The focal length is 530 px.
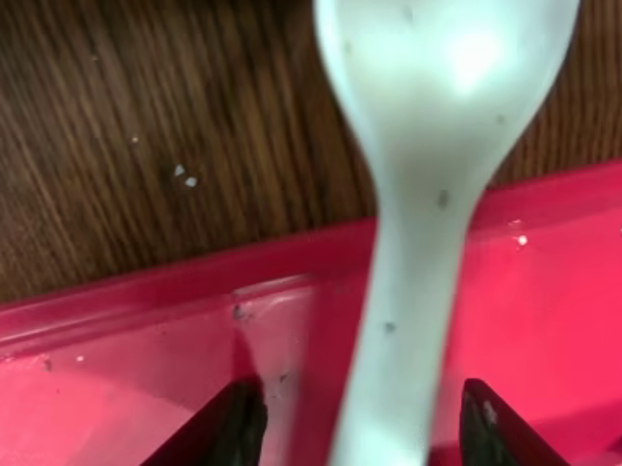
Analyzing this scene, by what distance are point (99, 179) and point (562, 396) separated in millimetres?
100

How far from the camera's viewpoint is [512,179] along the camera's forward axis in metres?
0.09

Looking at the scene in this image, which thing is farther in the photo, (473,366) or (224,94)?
(473,366)

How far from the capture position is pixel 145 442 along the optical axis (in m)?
0.10

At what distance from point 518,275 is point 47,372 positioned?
0.08m

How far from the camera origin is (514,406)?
0.351 ft

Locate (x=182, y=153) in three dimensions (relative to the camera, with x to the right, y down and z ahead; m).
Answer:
(-0.020, -0.012, 0.084)

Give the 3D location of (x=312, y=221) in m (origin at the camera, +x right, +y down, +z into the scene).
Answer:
(0.001, -0.002, 0.091)

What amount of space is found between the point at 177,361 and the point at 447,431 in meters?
0.06

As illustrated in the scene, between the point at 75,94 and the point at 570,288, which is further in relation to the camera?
the point at 570,288

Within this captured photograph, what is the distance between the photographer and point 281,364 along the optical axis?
98mm

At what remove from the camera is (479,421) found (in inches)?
3.09

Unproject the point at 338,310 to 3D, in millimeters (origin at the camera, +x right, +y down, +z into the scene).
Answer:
(5, 14, 96)

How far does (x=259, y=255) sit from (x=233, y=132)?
2.1 centimetres

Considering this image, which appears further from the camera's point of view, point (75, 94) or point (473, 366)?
point (473, 366)

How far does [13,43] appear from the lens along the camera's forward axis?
75 millimetres

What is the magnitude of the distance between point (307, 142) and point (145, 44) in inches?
1.08

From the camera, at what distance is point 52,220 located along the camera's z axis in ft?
0.28

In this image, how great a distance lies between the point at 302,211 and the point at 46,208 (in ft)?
0.13

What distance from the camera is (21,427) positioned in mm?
95

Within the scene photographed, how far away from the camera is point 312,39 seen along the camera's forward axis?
80 mm
